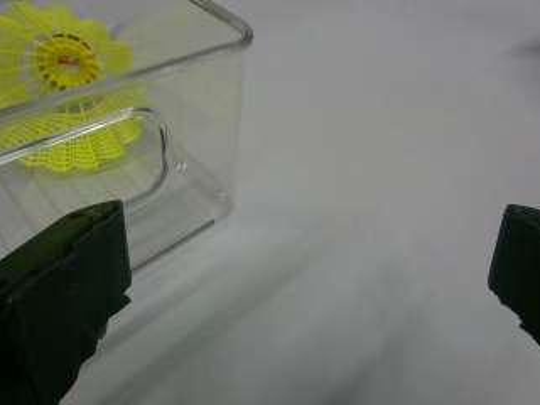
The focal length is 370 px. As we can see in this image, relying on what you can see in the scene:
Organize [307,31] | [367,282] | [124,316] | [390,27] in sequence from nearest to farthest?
[124,316]
[367,282]
[307,31]
[390,27]

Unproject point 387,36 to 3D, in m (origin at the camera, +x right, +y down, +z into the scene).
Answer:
(0.100, -0.142, 0.311)

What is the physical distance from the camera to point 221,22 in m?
0.104

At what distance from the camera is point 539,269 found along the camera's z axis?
73 mm

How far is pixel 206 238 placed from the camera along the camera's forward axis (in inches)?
6.02

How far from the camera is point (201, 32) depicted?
124 mm

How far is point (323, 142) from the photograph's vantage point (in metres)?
0.204

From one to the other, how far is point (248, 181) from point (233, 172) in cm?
1.5

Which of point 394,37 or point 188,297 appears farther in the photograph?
point 394,37

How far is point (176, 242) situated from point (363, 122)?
13.7 centimetres

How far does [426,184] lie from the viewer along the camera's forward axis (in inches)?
7.58

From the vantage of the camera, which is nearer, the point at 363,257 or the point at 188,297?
the point at 188,297

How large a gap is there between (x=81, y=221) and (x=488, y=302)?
0.153 meters

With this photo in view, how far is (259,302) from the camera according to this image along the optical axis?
13.7 cm

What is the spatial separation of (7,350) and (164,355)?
0.234 ft

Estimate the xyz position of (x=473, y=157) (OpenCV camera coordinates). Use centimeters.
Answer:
(12.0, -2.6, 21.4)

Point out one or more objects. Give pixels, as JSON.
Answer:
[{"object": "shuttlecock", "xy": [68, 61]}, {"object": "box wall", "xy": [199, 127]}]

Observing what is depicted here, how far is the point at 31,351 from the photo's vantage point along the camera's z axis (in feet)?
0.189
